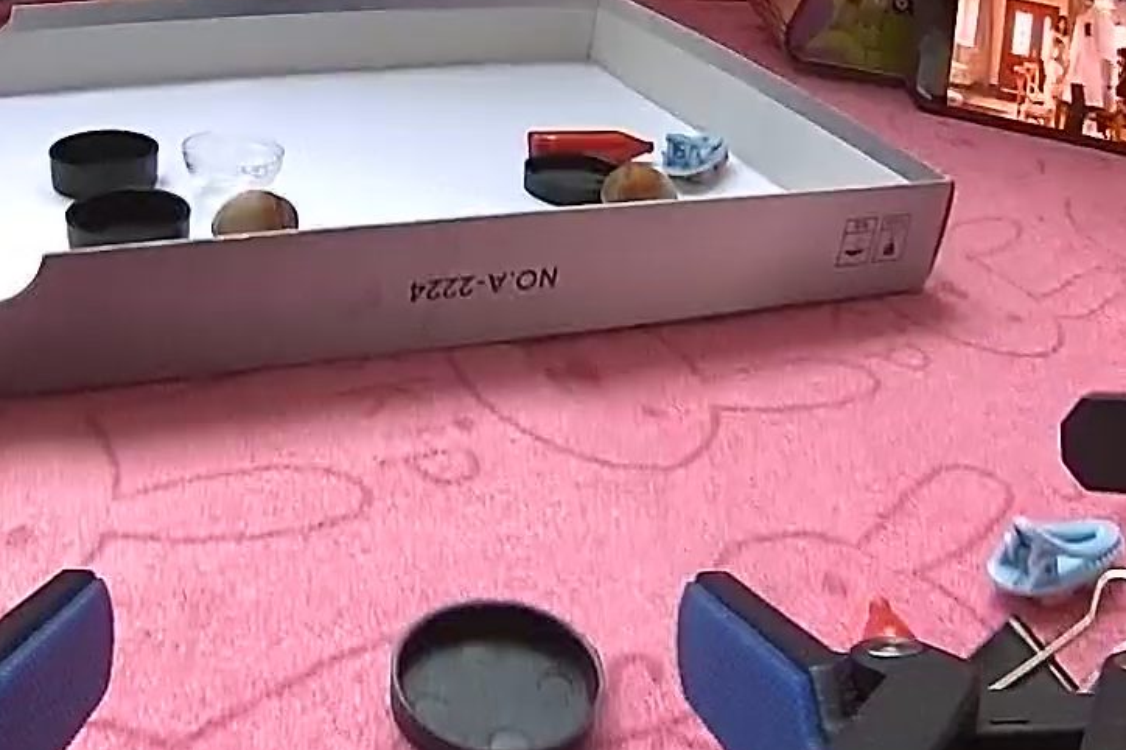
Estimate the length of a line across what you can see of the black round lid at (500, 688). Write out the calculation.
Real size ≈ 3.4 cm
Endpoints: (391, 688), (599, 688)
Apparent size = 599 - 391 = 208 px
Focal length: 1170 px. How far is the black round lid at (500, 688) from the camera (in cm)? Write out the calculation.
Depth = focal length × real size / apparent size = 1170 × 3.4 / 208 = 19.1 cm
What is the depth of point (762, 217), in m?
0.293
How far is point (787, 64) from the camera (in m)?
0.554
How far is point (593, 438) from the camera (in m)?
0.252
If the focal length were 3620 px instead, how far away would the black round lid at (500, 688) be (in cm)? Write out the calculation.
Depth = focal length × real size / apparent size = 3620 × 3.4 / 208 = 59.2 cm
